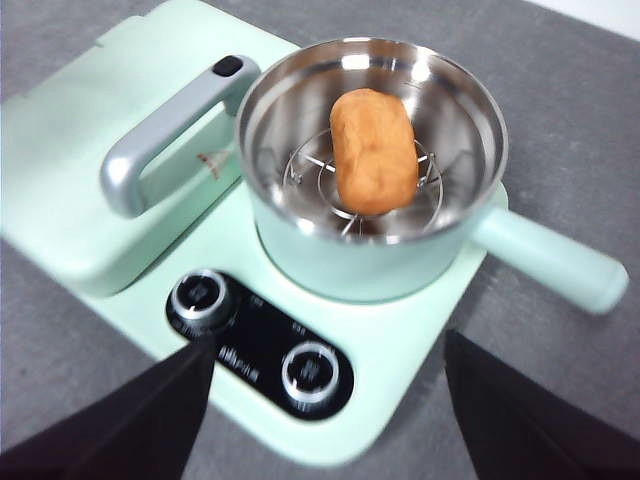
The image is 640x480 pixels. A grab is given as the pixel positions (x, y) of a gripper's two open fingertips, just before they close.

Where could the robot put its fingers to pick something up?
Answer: [[265, 382], [354, 376]]

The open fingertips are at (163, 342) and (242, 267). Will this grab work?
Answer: No

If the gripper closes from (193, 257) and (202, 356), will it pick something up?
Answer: Yes

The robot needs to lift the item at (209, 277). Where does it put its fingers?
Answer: [[196, 259], [214, 352]]

